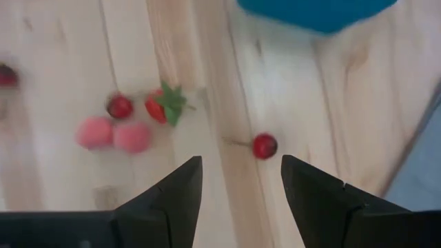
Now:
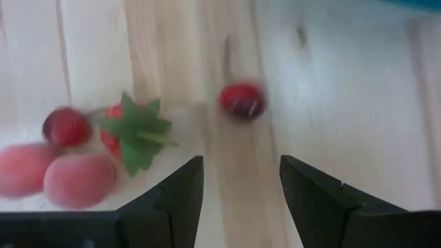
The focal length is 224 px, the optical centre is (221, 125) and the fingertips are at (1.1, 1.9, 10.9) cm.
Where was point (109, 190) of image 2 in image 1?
[150, 144]
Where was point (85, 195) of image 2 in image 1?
[140, 145]
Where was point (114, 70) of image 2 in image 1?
[146, 65]
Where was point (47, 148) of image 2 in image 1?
[110, 119]
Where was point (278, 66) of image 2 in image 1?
[247, 65]
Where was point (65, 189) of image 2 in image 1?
[128, 141]
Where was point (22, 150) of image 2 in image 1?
[97, 120]
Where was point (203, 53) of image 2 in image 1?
[202, 55]
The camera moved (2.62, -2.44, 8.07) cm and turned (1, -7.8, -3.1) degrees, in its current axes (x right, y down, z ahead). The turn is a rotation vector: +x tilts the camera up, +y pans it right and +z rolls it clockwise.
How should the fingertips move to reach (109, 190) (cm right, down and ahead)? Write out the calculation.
Match in image 1: (150, 144)
Lens distortion: small
With the camera's turn undone = (150, 144) rotated by (-1, 7.8, 3.1) degrees = (181, 144)
Disparity in x = 181 - 109 = 72 px
Pixels from centre = 181 - 221 = -40 px
Depth = (focal length * move right - pixels from centre * move ahead) / disparity = (224 * 2.62 - (-40) * 8.07) / 72 = (586.88 - (-322.8)) / 72 = 909.68 / 72 = 12.6 cm
Right of the camera = (x - centre x) * depth / focal length = (109 - 221) * 12.6 / 224 = -6.3 cm
Down from the camera = (y - centre y) * depth / focal length = (190 - 125) * 12.6 / 224 = 3.7 cm
Offset = (right, down, depth) - fingertips = (-6.3, 3.7, 12.6) - (1.1, 1.9, 10.9) = (-7.4, 1.8, 1.7) cm
Between the fingers? no
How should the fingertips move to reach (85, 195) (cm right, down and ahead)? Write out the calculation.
Match in image 1: (140, 145)
Lens distortion: small
With the camera's turn undone = (140, 145) rotated by (-1, 7.8, 3.1) degrees = (172, 145)
Disparity in x = 172 - 85 = 87 px
Pixels from centre = 172 - 221 = -49 px
Depth = (focal length * move right - pixels from centre * move ahead) / disparity = (224 * 2.62 - (-49) * 8.07) / 87 = (586.88 - (-395.43)) / 87 = 982.31 / 87 = 11.3 cm
Right of the camera = (x - centre x) * depth / focal length = (85 - 221) * 11.3 / 224 = -6.9 cm
Down from the camera = (y - centre y) * depth / focal length = (195 - 125) * 11.3 / 224 = 3.5 cm
Offset = (right, down, depth) - fingertips = (-6.9, 3.5, 11.3) - (1.1, 1.9, 10.9) = (-8.0, 1.6, 0.4) cm
Between the fingers? no
